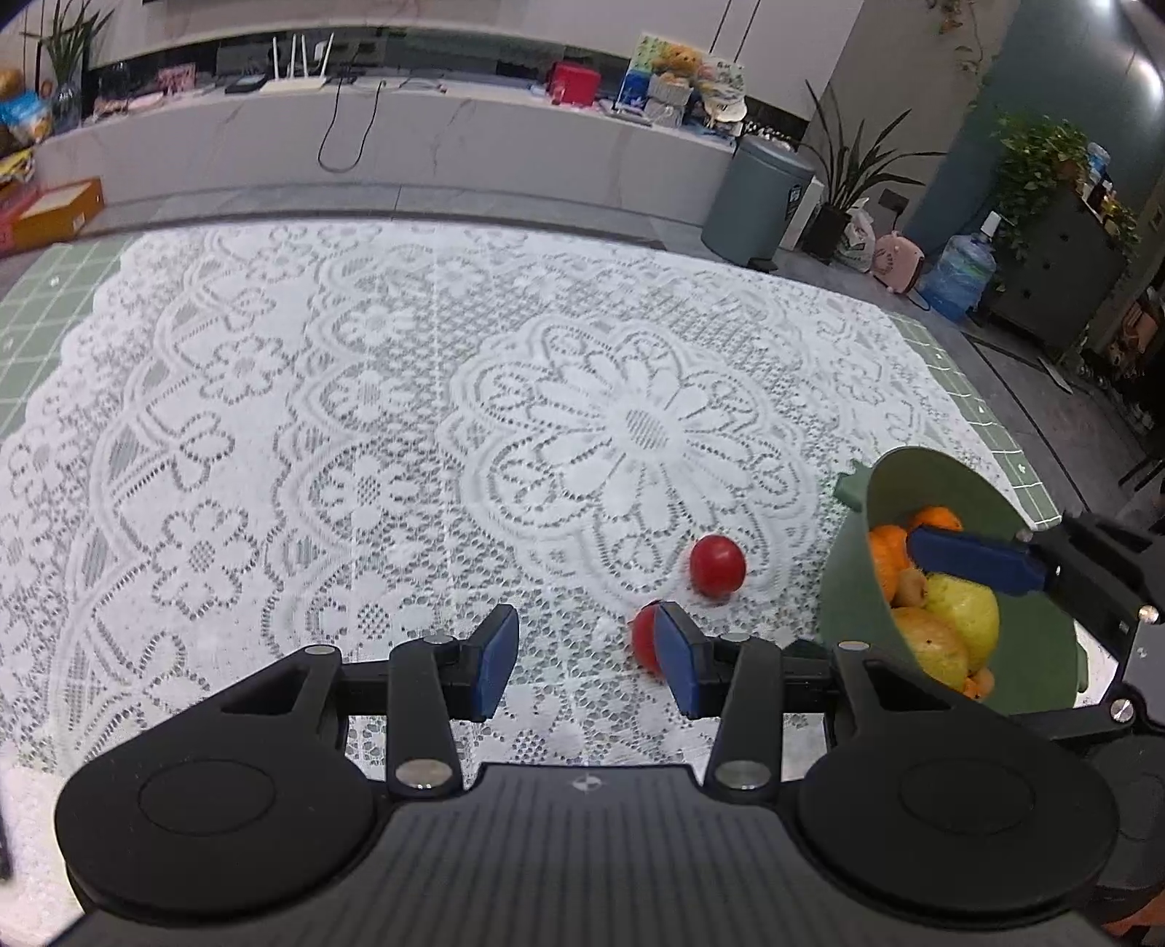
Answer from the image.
Would turning the camera right reduce the error in centring the green bowl at (x=1033, y=662)?
Yes.
The green bowl at (x=1033, y=662) lands on which side, left or right, if the image is flipped top-to-bottom?
Right.
